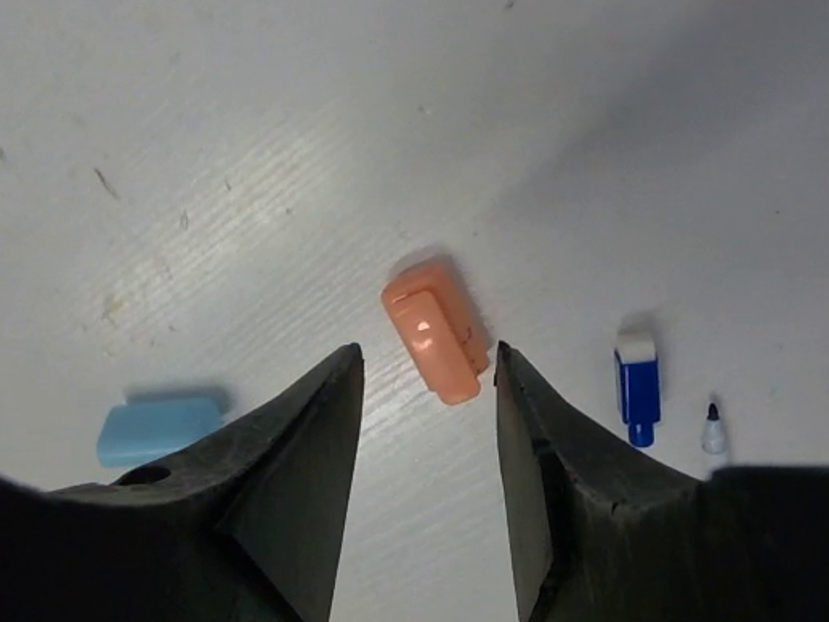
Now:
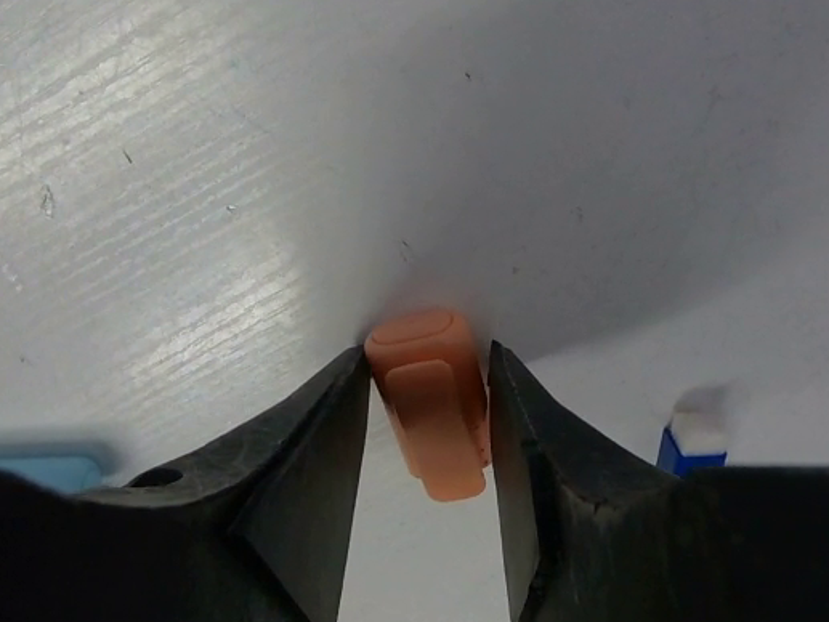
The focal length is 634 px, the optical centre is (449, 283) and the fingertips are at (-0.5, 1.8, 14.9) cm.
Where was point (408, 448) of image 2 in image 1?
[419, 364]
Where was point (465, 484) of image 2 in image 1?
[464, 388]
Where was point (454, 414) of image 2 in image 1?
[448, 334]
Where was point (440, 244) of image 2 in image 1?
[421, 221]
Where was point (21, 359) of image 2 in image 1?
[171, 329]
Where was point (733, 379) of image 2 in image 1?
[660, 304]
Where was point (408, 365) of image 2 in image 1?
[412, 306]
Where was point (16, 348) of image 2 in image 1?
[168, 321]
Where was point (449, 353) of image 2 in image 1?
[441, 291]
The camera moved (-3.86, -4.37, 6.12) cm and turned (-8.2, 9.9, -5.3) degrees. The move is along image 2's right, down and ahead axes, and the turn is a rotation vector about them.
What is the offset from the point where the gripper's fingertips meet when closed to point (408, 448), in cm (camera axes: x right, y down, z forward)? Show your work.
Same point in image 1: (419, 364)
Lens distortion: small
Without the rotation = (419, 364) rotated by (8.2, -9.9, 5.3) degrees = (304, 265)
Disparity in y = 265 − 448 = -183 px
Pixels from centre = 265 − 283 = -18 px
Depth = (focal length × move down − pixels from centre × move ahead) ÷ disparity = (634 × (-4.37) − (-18) × 6.12) ÷ (-183) = (-2770.58 − (-110.16)) ÷ (-183) = -2660.42 ÷ (-183) = 14.5 cm
Right of the camera = (x − centre x) × depth ÷ focal length = (408 − 449) × 14.5 ÷ 634 = -0.9 cm
Down from the camera = (y − centre y) × depth ÷ focal length = (448 − 283) × 14.5 ÷ 634 = 3.8 cm
From the fingertips = (right, down, depth) − fingertips = (-0.9, 3.8, 14.5) − (-0.5, 1.8, 14.9) = (-0.4, 2.0, -0.4) cm
Would the fingertips close on that exact spot? yes
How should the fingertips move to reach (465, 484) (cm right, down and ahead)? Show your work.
Same point in image 1: (464, 388)
Lens distortion: small
Without the rotation = (464, 388) rotated by (8.2, -9.9, 5.3) degrees = (349, 293)
Disparity in y = 293 − 484 = -191 px
Pixels from centre = 293 − 283 = 10 px
Depth = (focal length × move down − pixels from centre × move ahead) ÷ disparity = (634 × (-4.37) − 10 × 6.12) ÷ (-191) = (-2770.58 − 61.2) ÷ (-191) = -2831.78 ÷ (-191) = 14.8 cm
Right of the camera = (x − centre x) × depth ÷ focal length = (465 − 449) × 14.8 ÷ 634 = 0.4 cm
Down from the camera = (y − centre y) × depth ÷ focal length = (484 − 283) × 14.8 ÷ 634 = 4.7 cm
From the fingertips = (right, down, depth) − fingertips = (0.4, 4.7, 14.8) − (-0.5, 1.8, 14.9) = (0.9, 2.9, -0.1) cm
Would the fingertips close on that exact spot? maybe
